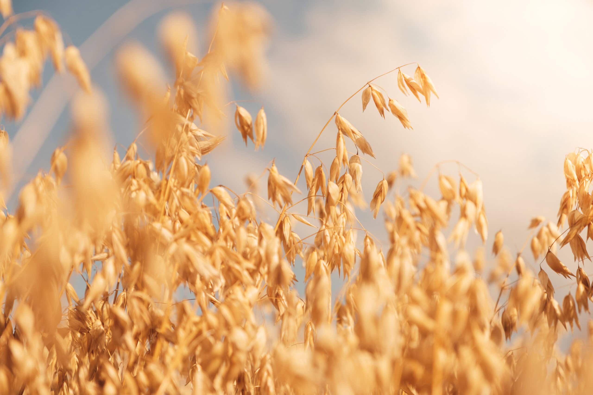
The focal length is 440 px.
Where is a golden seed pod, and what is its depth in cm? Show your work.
Location: (58, 163)
Opposite edges: (58, 148), (59, 184)
Span in the image = sqrt((59 - 58)^2 + (184 - 148)^2) = 36 px
Physical span ≈ 1.9 cm
Depth = focal length * physical span / span in the image = 440 * 1.9 / 36 = 23.2 cm
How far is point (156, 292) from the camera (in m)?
0.20
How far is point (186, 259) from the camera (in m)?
0.19
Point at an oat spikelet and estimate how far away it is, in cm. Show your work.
Location: (51, 39)
Opposite edges: (40, 15), (61, 71)
Span in the image = sqrt((61 - 40)^2 + (71 - 15)^2) = 60 px
Physical span ≈ 2.8 cm
Depth = focal length * physical span / span in the image = 440 * 2.8 / 60 = 20.5 cm
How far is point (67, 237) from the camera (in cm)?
19.1
